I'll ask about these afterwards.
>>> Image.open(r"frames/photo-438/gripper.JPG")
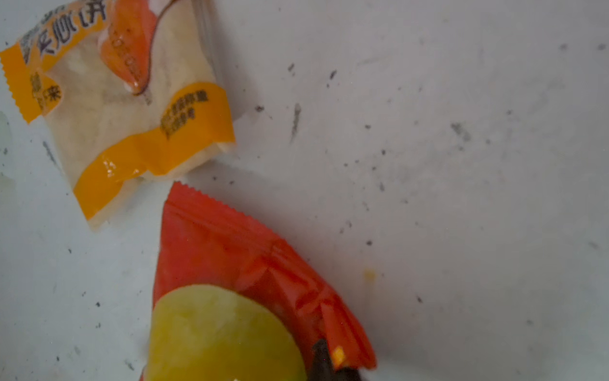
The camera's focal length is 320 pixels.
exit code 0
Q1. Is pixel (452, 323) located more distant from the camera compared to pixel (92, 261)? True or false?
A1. false

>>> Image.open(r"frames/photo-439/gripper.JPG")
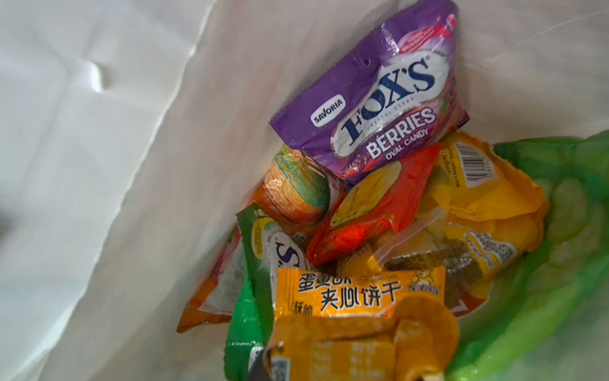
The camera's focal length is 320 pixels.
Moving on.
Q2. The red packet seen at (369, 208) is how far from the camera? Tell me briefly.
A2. 19.9cm or so.

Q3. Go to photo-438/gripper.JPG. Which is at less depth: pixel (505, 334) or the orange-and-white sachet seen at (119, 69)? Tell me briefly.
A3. Closer: pixel (505, 334)

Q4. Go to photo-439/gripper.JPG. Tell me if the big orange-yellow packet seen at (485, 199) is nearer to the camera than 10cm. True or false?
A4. false

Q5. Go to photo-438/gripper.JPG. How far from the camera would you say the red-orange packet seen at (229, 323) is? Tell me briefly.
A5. Around 9.7cm.

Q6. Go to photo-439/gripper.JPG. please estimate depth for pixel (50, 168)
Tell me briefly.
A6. It's roughly 8.4cm from the lens.

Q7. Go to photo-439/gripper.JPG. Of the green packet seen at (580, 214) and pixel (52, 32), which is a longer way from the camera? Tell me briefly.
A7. That would be the green packet seen at (580, 214).

